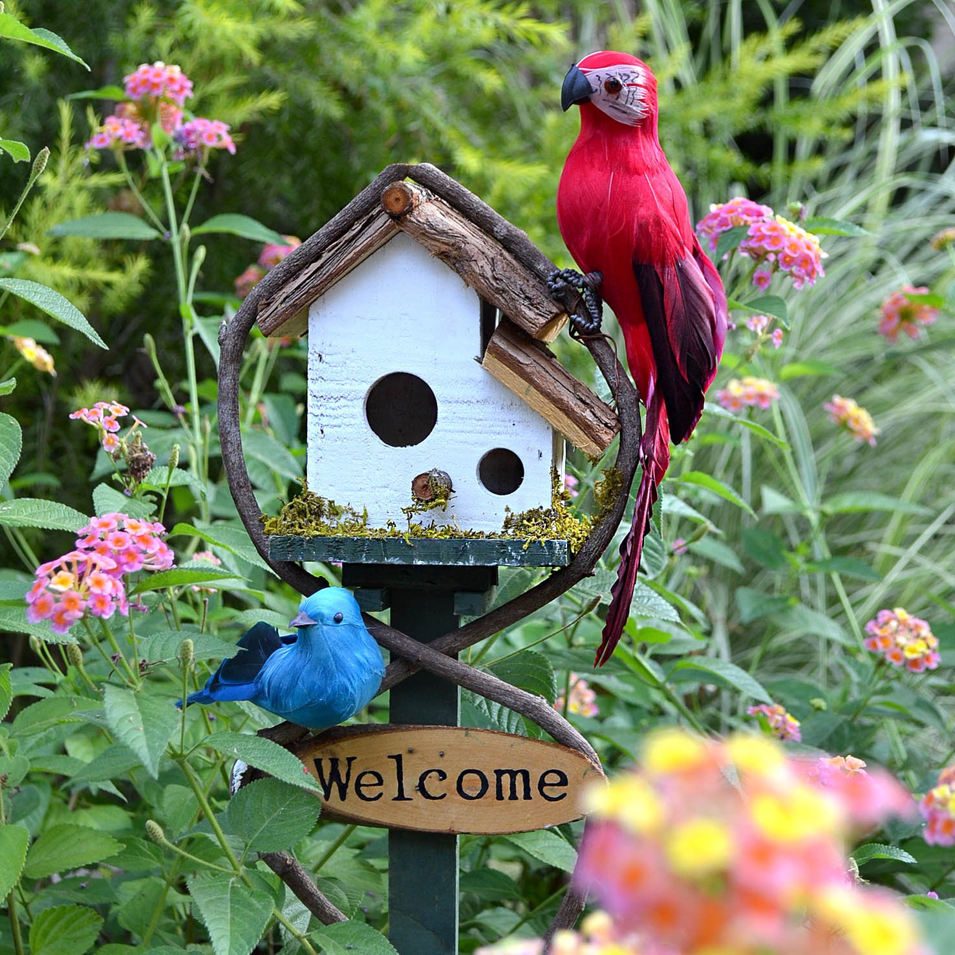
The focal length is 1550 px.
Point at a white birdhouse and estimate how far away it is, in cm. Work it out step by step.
Location: (430, 368)
Opposite edges: (350, 231), (516, 512)
Size in the image = √((516 - 350)² + (512 - 231)²) = 326 px
Actual size ≈ 16.2 cm
Depth = focal length · actual size / size in the image = 1550 · 16.2 / 326 = 77.0 cm
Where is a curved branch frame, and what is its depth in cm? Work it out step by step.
Location: (510, 610)
Opposite edges: (361, 192), (562, 925)
Size in the image = √((562 - 361)² + (925 - 192)²) = 760 px
Actual size ≈ 38.0 cm
Depth = focal length · actual size / size in the image = 1550 · 38.0 / 760 = 77.5 cm
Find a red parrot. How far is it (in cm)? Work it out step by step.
Location: (638, 274)
Opposite edges: (610, 656), (614, 54)
Size in the image = √((614 - 610)² + (656 - 54)²) = 602 px
Actual size ≈ 29.1 cm
Depth = focal length · actual size / size in the image = 1550 · 29.1 / 602 = 74.9 cm
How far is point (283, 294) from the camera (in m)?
0.773
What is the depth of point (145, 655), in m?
0.739
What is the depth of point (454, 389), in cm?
77.4
